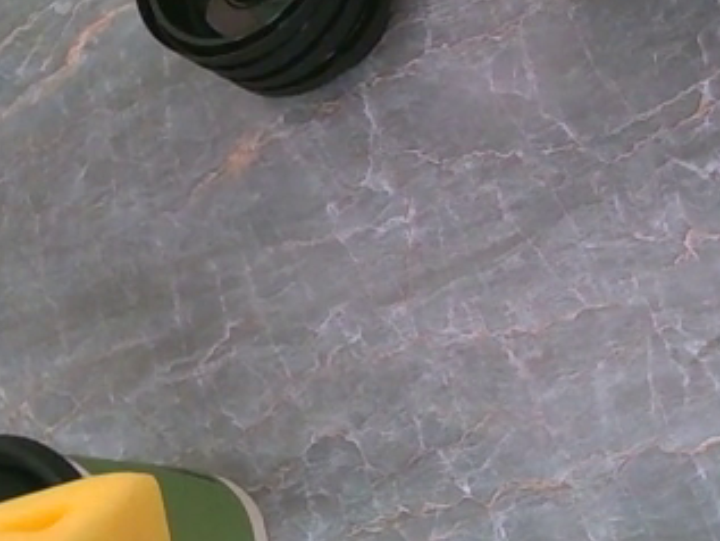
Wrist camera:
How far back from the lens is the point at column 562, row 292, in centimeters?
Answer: ~32.3 centimeters
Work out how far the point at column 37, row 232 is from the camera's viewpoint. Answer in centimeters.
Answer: ~42.9 centimeters
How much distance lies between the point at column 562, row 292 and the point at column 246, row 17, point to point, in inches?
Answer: ~6.4 inches
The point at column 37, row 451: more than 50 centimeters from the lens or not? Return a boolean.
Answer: false
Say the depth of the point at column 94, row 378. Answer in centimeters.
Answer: ~40.1 centimeters
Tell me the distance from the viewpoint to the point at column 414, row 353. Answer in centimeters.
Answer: ~34.3 centimeters
